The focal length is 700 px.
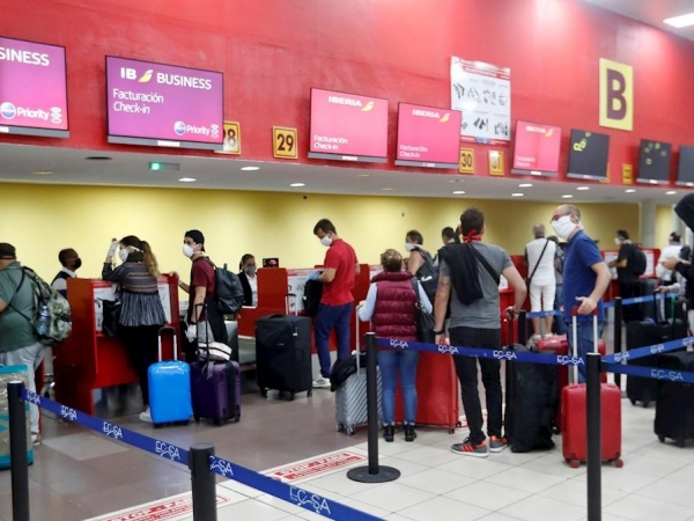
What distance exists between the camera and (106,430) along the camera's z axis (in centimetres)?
283

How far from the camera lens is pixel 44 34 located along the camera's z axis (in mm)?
5328

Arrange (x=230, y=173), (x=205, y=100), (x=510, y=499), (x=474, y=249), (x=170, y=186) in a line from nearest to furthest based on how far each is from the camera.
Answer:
(x=510, y=499)
(x=474, y=249)
(x=205, y=100)
(x=230, y=173)
(x=170, y=186)

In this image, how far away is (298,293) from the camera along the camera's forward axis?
7.27m

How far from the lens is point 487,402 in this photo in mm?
4884

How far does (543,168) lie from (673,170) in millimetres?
4035

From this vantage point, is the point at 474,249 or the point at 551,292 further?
the point at 551,292

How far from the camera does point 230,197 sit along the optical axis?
1123cm

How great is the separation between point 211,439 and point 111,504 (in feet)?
4.46

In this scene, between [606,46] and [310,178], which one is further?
[606,46]

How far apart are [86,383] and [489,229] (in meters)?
10.9

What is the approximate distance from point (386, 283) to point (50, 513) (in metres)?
2.61

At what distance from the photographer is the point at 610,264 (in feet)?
38.0

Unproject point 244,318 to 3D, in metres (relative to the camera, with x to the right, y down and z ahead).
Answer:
(-1.21, 0.69, 8.26)

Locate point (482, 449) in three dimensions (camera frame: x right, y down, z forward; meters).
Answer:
(0.92, 1.28, 4.73)

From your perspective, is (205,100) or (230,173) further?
(230,173)

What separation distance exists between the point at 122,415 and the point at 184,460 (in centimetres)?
418

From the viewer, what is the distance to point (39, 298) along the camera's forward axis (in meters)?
5.30

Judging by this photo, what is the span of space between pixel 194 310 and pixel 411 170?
327 cm

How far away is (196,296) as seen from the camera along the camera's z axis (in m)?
6.36

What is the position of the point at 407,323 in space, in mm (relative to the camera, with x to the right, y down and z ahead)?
(442, 458, 5100)

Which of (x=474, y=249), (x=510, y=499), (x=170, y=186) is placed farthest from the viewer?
(x=170, y=186)

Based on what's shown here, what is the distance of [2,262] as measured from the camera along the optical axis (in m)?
5.22
